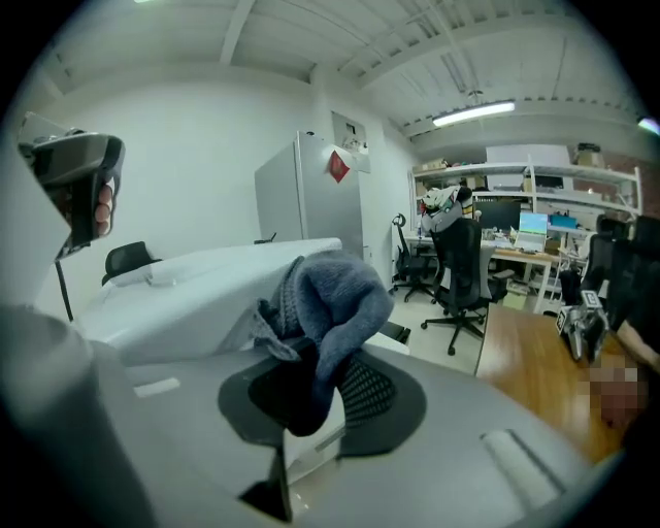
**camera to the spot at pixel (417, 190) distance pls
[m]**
2.48 m.

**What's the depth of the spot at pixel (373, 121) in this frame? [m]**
1.49 m.

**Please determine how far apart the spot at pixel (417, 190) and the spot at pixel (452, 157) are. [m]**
1.45 m.

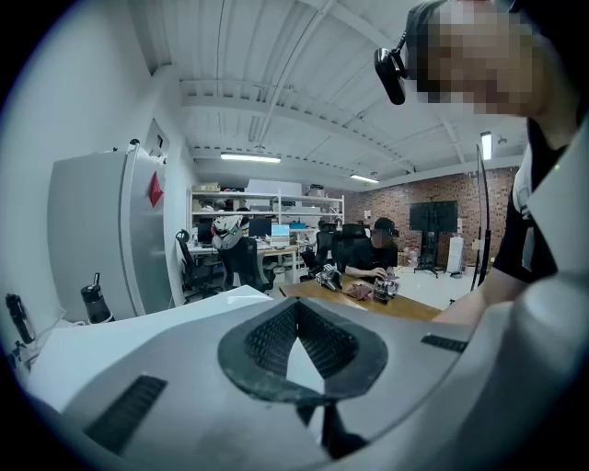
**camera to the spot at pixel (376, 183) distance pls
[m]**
4.38 m.

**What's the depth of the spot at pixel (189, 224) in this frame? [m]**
2.45 m.

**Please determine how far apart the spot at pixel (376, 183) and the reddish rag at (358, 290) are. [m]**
4.85 m.

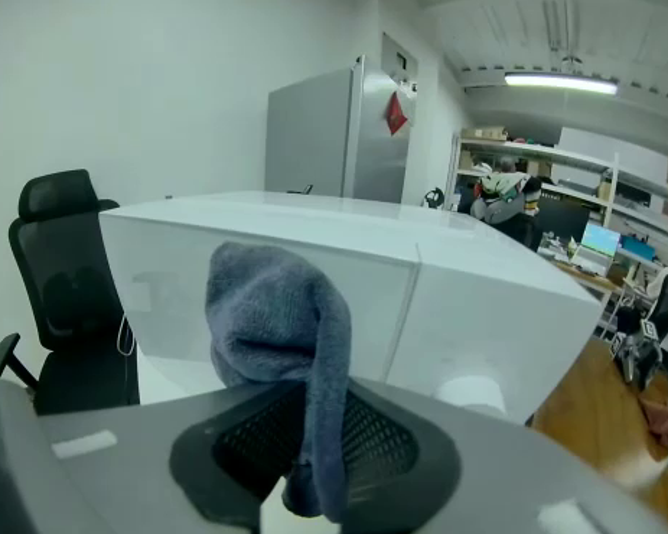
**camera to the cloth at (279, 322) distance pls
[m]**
0.09 m.

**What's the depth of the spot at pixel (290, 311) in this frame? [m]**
0.09 m.

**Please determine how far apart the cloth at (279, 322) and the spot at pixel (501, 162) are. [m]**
3.97 m.

